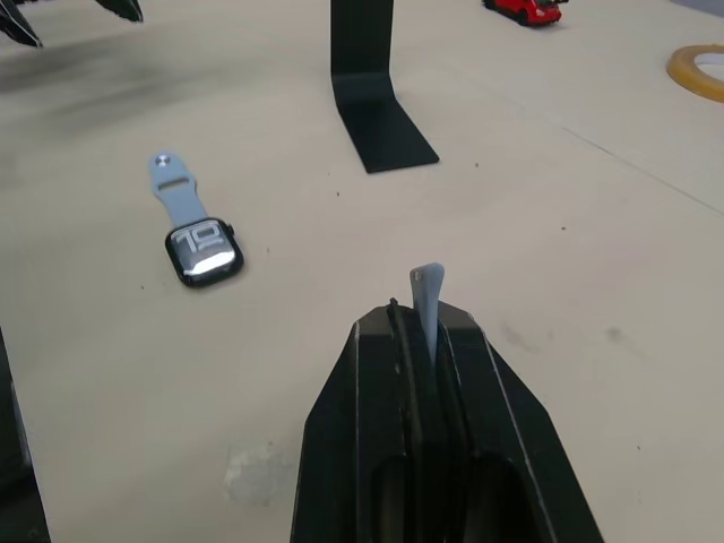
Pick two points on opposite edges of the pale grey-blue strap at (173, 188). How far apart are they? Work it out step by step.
True size: about 2.8 cm
Opposite edges: (155, 195), (196, 181)
Size in pixels = sqrt((196 - 155)^2 + (195 - 181)^2) = 43 px
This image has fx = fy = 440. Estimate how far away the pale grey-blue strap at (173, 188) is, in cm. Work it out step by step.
Distance from the camera = focal length * true size / size in pixels = 440 * 2.8 / 43 = 28.7 cm
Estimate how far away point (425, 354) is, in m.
0.07
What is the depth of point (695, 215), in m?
0.29
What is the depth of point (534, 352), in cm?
21.4
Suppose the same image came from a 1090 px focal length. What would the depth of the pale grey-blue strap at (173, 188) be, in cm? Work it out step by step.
Distance from the camera = focal length * true size / size in pixels = 1090 * 2.8 / 43 = 71.0 cm
